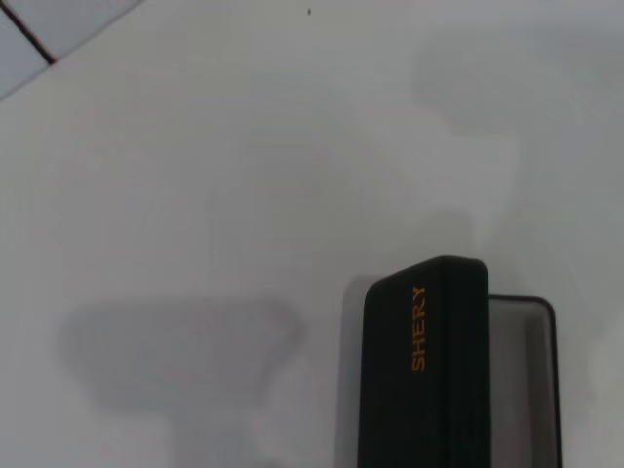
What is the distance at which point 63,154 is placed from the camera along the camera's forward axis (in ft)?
0.929

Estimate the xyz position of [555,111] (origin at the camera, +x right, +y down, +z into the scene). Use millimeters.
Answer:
(125, -62, 299)

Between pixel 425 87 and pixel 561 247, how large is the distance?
103 mm

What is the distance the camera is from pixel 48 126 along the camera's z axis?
11.34 inches

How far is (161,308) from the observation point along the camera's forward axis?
0.257 m

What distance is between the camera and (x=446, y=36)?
31.4 cm

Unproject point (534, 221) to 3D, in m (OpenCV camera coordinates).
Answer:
(0.105, -0.007, 0.274)

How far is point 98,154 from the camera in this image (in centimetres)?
28.3

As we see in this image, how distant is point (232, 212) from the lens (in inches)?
10.72

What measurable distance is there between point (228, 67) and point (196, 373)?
0.496 feet

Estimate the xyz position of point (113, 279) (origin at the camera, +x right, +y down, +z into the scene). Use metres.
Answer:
(-0.084, 0.019, 0.262)

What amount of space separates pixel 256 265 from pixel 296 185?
0.046 meters

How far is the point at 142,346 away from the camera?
0.252 m

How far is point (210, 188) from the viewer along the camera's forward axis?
0.904 feet

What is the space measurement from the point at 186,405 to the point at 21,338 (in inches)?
3.04

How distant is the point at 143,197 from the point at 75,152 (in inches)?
1.66

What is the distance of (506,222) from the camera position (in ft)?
0.898
